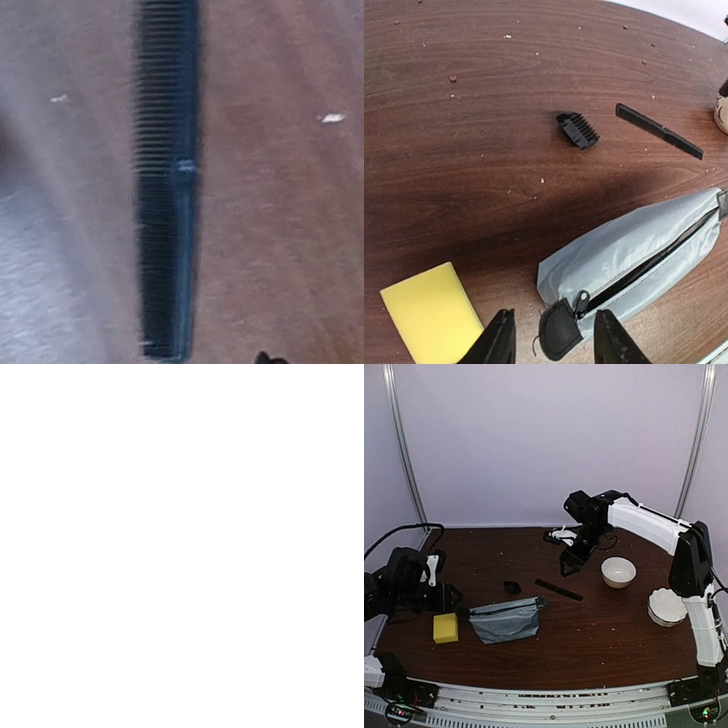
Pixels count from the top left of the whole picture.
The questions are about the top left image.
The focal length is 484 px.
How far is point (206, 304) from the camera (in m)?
0.20
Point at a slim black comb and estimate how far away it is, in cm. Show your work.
Location: (168, 161)
Edges: (135, 161), (197, 162)
Span in the image = √((197 - 135)² + (162 - 161)²) = 62 px
Real span ≈ 2.5 cm
Depth = focal length × real span / span in the image = 484 × 2.5 / 62 = 19.5 cm
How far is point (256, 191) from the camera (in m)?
0.19
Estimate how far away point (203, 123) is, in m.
0.19
